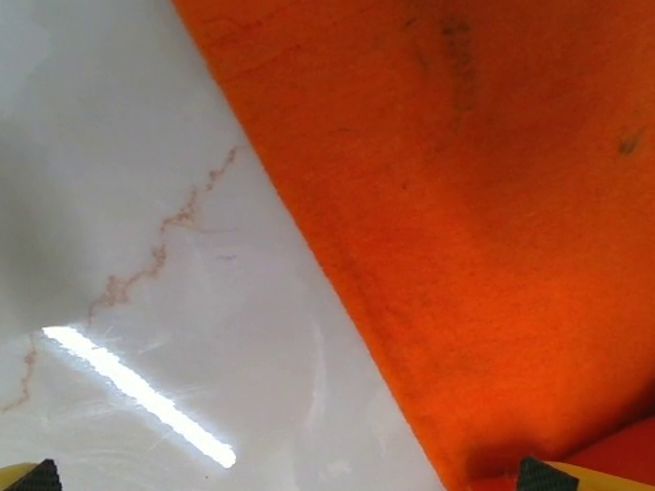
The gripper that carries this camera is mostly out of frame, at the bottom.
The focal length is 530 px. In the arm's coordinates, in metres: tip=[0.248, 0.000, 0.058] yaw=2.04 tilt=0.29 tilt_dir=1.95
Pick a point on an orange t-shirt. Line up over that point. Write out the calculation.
Orange t-shirt: at (493, 213)
Where the gripper would land: (237, 359)
Error right in the picture: about 0.065 m
Error up in the picture: about 0.031 m
Picture right, in the arm's axes = (cos(yaw), sin(yaw)) = (cos(2.04), sin(2.04)) = (-0.452, 0.892)
Picture up, in the arm's axes = (-sin(yaw), cos(yaw)) = (-0.892, -0.452)
Move = error right * picture right + error up * picture up = 0.065 * (-0.452, 0.892) + 0.031 * (-0.892, -0.452) = (-0.057, 0.044) m
Goal = tip + move = (0.248, 0.000) + (-0.057, 0.044) = (0.191, 0.044) m
Length of the move = sqrt((-0.057)^2 + 0.044^2) = 0.072 m
Already lined up (within 0.02 m)? 0.072 >= 0.02, so no
